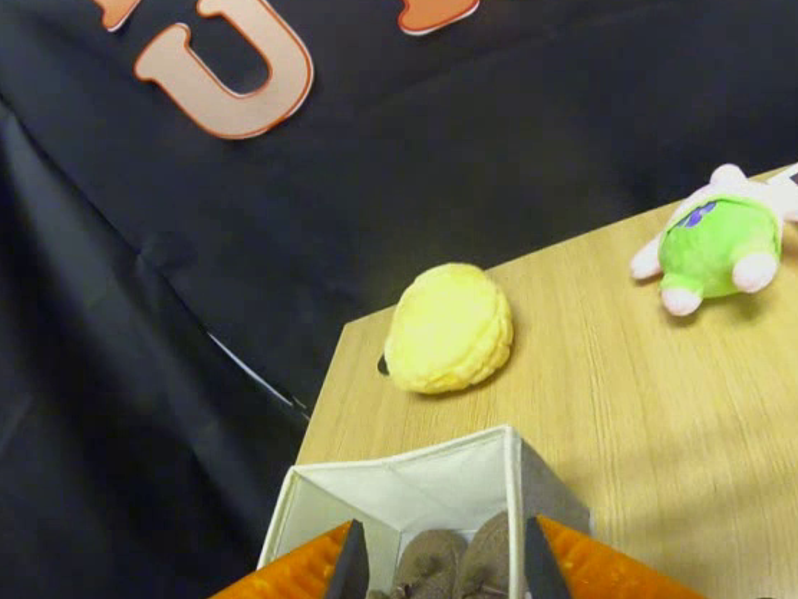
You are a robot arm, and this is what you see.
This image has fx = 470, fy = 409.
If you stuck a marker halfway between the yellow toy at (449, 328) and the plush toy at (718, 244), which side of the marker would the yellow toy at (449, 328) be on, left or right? left
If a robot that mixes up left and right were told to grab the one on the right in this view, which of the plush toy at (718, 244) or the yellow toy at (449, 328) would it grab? the yellow toy
